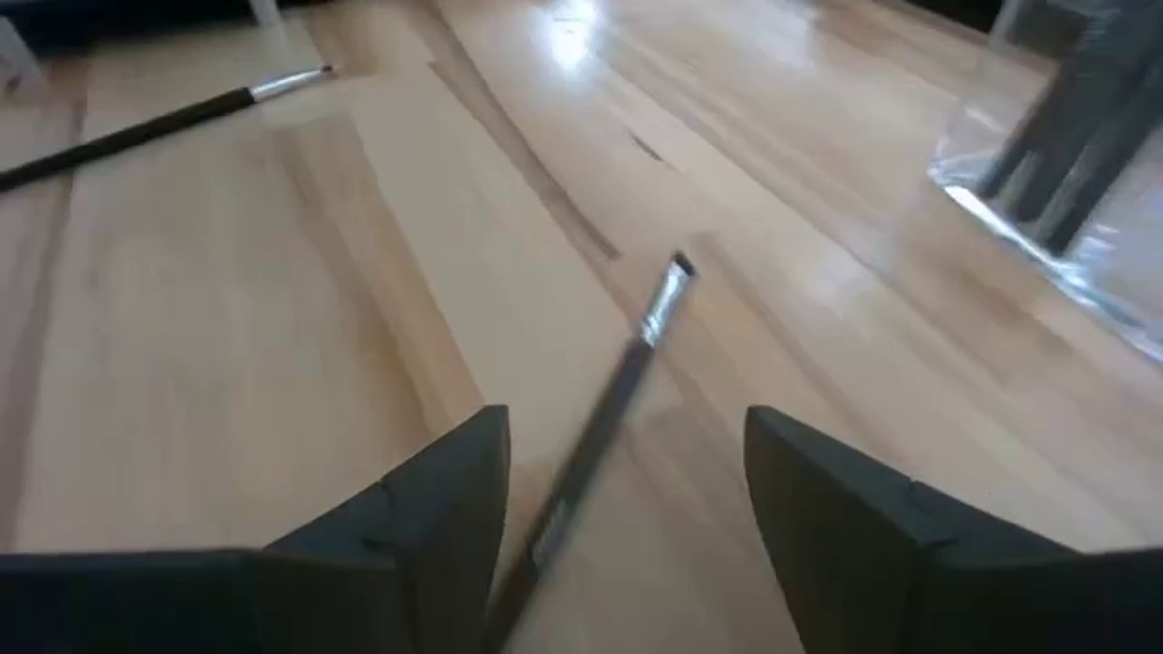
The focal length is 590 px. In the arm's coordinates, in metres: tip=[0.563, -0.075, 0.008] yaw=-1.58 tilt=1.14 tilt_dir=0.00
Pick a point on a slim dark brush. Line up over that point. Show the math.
Slim dark brush: at (626, 371)
Where the gripper would land: (628, 479)
Offset right in the image ≈ 0.001 m
Offset up in the image ≈ 0.028 m
Image right, in the arm's axes = (cos(yaw), sin(yaw)) = (cos(-1.58), sin(-1.58)) = (-0.009, -1.000)
Image up, in the arm's axes = (-sin(yaw), cos(yaw)) = (1.000, -0.009)
Move = offset right · image right + offset up · image up = 0.001 · (-0.009, -1.000) + 0.028 · (1.000, -0.009) = (0.028, -0.001) m
New position = tip + move = (0.563, -0.075) + (0.028, -0.001) = (0.591, -0.076) m
Distance to move = √(0.028² + (-0.001)²) = 0.028 m
Lined up to begin with (within 0.02 m)? 0.028 ≥ 0.02, so no
